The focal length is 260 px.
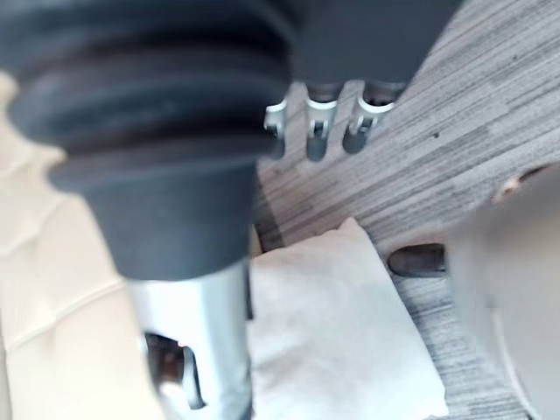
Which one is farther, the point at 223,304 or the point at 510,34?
the point at 510,34

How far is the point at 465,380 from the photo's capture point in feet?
1.517

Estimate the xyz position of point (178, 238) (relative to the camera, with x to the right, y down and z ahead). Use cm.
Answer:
(-2.2, 0.4, 6.0)

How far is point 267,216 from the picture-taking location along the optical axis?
71.2cm

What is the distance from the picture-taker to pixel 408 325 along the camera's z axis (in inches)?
18.77

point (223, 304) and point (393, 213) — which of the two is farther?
point (393, 213)

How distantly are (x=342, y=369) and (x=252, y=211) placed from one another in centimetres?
36.7

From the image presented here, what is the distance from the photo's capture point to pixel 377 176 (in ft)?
1.922

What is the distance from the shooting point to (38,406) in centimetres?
44.3

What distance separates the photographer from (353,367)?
0.363m

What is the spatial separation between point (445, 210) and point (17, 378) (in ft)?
2.959

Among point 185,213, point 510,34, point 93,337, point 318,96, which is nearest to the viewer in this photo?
point 185,213

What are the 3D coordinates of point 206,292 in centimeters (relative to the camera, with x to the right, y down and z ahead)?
(-1.6, 1.7, 6.2)

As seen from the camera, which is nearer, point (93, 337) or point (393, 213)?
point (93, 337)

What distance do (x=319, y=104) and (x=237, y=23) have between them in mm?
97

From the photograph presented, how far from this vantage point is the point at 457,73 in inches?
21.10

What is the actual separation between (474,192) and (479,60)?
270 mm

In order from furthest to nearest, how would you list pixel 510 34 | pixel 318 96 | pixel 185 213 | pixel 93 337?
1. pixel 510 34
2. pixel 93 337
3. pixel 318 96
4. pixel 185 213

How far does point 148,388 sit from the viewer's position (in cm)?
33.1

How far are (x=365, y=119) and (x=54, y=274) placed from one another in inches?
22.08

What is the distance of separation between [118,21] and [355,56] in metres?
0.060

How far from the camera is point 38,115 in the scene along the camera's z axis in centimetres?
5.1

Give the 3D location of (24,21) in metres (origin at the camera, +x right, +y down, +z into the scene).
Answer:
(-0.045, -0.036, 0.045)
